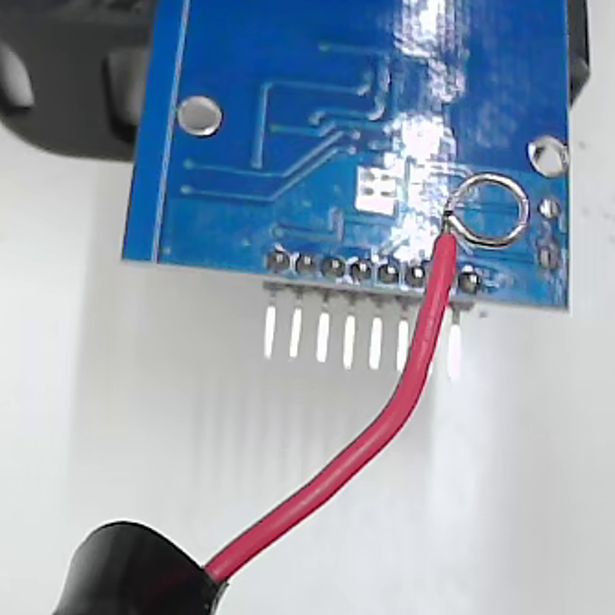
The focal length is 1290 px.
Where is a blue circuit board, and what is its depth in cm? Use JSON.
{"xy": [362, 12], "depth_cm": 25.5}
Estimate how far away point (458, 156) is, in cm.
24.5
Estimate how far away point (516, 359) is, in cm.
31.8
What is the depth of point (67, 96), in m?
0.291
